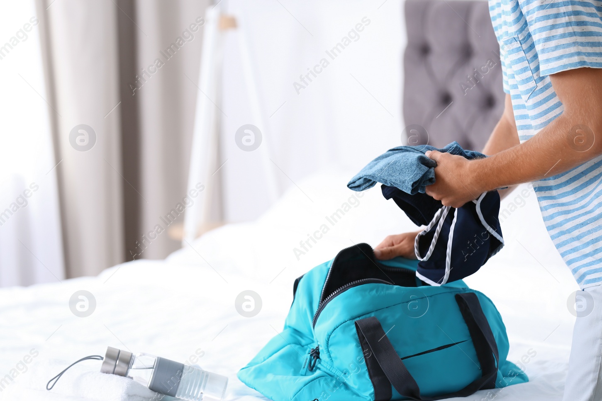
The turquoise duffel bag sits 1.4m from the camera.
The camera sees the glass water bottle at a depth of 1.4m.
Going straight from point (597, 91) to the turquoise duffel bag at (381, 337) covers 0.5m.
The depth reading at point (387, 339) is 1.4m.
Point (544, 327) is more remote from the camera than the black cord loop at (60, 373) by 0.3m.
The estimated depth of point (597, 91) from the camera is 1.3m.
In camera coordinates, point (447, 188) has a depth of 1.4m.
